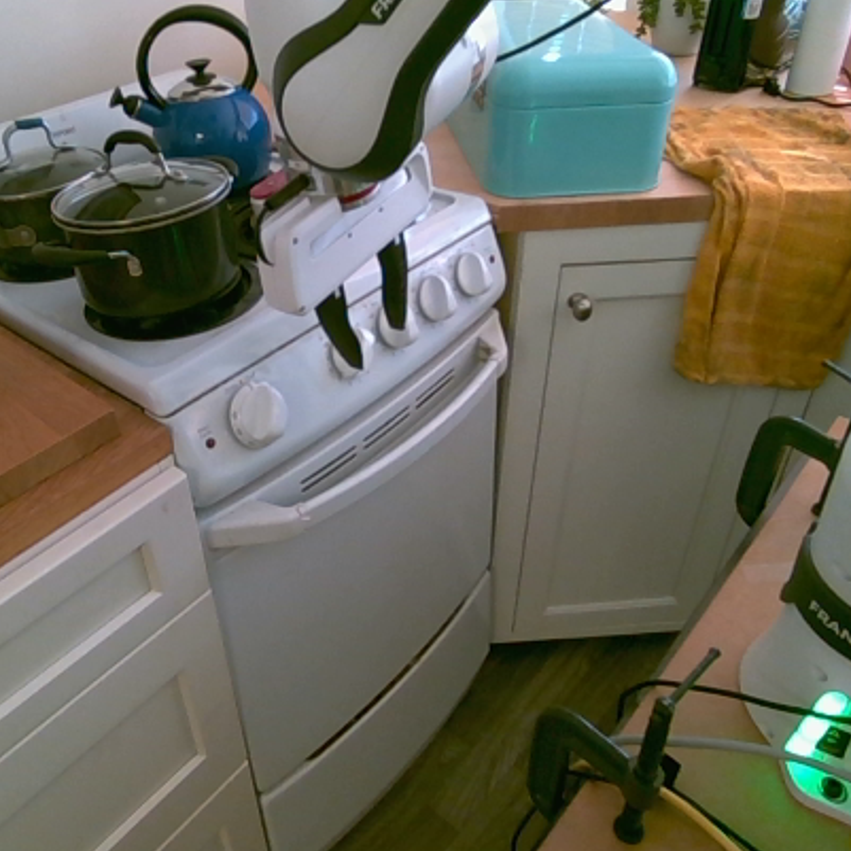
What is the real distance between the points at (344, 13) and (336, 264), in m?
0.244
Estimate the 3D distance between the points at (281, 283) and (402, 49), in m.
0.232
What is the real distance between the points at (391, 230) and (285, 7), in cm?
21.9
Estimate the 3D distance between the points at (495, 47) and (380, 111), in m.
0.142
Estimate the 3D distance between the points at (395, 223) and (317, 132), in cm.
23.9
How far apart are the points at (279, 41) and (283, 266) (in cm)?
15.9
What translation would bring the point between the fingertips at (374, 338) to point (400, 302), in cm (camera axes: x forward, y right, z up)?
0.2, 2.4, 3.4
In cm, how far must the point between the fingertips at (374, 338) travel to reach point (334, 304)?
9.1
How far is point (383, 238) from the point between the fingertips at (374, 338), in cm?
10.3
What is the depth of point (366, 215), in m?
0.696
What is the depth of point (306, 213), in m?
0.642
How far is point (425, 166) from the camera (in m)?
0.735
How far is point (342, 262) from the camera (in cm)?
68.8
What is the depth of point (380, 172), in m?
0.519
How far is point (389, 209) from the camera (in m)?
0.717
